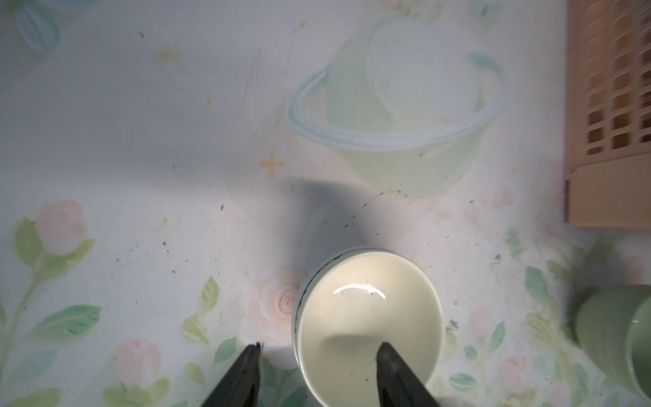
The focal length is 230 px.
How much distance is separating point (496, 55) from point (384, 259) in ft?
0.941

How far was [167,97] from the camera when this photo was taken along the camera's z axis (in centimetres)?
21.6

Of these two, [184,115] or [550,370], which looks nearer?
[184,115]

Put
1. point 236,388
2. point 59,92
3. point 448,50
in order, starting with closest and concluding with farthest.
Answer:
point 236,388 → point 59,92 → point 448,50

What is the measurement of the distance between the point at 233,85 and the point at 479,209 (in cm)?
30.2

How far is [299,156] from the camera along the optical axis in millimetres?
236

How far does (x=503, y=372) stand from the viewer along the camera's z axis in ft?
0.904

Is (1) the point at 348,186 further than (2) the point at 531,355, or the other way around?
(2) the point at 531,355

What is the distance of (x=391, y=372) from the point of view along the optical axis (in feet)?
0.250

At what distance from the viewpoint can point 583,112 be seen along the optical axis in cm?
28.1

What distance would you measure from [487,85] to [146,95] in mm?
372

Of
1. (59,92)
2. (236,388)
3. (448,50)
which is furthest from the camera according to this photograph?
(448,50)

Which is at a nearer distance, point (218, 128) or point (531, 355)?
point (218, 128)

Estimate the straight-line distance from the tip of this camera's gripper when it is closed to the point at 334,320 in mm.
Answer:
143

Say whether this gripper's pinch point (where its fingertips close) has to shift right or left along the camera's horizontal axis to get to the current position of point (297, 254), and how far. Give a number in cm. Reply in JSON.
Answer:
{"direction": "left", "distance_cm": 2.2}

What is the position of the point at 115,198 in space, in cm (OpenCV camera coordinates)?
(-18.5, -1.7, 20.8)

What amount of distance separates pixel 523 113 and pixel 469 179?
111 millimetres

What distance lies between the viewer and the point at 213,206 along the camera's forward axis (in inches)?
8.73

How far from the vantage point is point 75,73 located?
0.203 meters

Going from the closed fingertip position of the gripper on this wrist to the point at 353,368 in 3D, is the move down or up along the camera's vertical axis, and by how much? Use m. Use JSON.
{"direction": "down", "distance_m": 0.078}

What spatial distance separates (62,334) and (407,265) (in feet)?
0.996

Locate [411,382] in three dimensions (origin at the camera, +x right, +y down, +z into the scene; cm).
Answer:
(2.8, 4.7, 6.9)

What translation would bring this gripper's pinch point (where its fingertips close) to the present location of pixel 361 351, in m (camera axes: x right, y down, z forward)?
(0.042, 0.071, 0.126)

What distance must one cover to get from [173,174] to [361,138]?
19.1cm

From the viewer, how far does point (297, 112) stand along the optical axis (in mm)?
236

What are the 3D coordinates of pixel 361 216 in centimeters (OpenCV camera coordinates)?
(4.6, -0.1, 24.6)

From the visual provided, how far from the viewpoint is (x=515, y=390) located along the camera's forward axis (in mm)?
278
